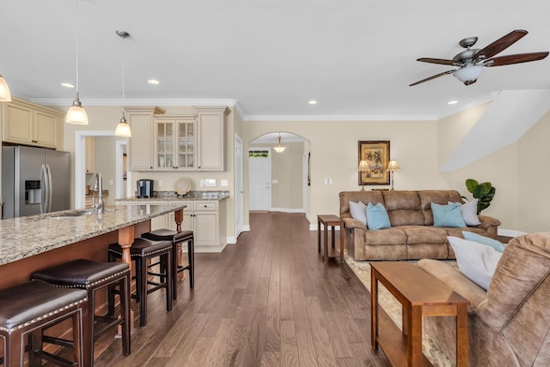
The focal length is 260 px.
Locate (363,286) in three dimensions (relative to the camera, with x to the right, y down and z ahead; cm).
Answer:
(96, 112, 287)

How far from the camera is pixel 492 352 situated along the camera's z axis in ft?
4.11

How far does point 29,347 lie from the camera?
157cm

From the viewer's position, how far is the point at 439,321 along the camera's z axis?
1636 mm

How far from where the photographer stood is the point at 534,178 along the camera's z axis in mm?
4785

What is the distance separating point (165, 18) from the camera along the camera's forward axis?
238cm

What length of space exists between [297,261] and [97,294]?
92.5 inches

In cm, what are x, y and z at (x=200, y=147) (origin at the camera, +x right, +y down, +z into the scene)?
(-126, -61, 454)

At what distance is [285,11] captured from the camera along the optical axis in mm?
2269

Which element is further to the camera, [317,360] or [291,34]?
[291,34]

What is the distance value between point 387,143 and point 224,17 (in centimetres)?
470

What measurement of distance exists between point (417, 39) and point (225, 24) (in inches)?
76.9

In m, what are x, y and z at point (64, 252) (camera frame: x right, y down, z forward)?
(-1.49, 0.49, 1.90)

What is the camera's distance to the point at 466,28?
8.25ft

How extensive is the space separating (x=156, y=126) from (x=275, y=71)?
2.35 m

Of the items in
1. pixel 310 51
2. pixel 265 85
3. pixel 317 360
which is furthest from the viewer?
pixel 265 85

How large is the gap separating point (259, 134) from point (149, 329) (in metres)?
4.47

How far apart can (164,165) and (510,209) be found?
6.63 meters

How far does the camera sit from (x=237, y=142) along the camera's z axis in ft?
17.7

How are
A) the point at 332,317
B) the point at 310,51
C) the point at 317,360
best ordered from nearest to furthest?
the point at 317,360
the point at 332,317
the point at 310,51

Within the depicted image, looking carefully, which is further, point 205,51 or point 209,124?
point 209,124

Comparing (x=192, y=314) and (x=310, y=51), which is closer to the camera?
(x=192, y=314)

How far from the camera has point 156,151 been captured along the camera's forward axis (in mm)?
4556
